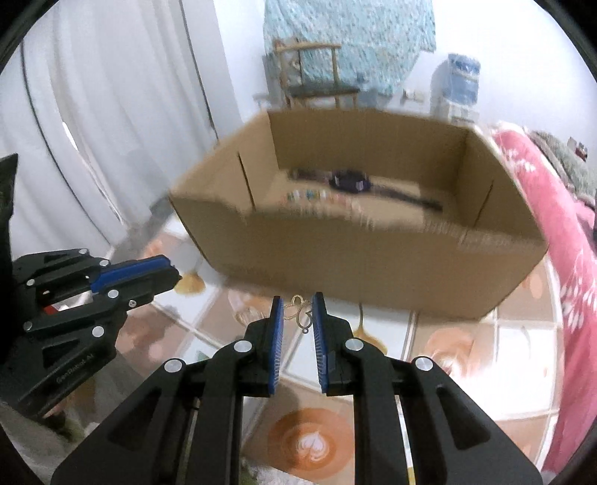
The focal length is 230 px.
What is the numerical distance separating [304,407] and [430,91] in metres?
1.981

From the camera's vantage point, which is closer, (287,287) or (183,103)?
(287,287)

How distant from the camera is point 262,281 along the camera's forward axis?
22.8 cm

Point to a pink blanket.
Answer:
(567, 239)

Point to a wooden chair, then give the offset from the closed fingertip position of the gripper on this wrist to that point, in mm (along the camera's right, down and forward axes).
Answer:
[317,75], offset (169, -1400, 1313)

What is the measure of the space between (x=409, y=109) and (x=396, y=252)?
6.132 feet

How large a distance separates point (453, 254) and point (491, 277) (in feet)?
0.151

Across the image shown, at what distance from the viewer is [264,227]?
0.508ft

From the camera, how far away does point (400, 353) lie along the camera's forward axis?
0.548 ft

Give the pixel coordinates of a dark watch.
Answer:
(351, 183)

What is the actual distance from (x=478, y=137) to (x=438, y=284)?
20.1cm

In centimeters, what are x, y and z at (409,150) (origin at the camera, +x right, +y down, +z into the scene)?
(16.0, -13.6, 27.4)

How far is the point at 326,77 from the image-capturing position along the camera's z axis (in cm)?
144.2

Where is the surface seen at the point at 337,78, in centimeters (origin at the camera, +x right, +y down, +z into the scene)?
(28.0, -113.7, 122.1)

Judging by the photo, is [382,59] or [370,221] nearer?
[370,221]

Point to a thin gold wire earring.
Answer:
(299, 312)

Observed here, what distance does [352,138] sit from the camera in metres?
0.293

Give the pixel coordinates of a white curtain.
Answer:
[112,123]

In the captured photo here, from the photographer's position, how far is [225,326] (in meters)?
0.207

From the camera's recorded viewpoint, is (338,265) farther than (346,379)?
Yes

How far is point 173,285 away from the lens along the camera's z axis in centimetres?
14.0

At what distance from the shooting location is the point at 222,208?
15.2 cm
